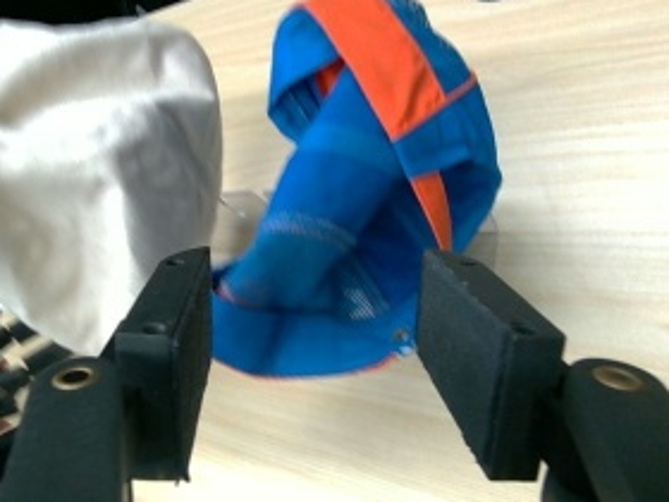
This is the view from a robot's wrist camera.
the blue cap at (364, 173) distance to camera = 0.21 meters
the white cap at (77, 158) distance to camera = 0.24 meters
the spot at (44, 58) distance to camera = 0.25 meters
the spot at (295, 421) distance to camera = 0.36 meters
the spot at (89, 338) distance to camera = 0.27 meters
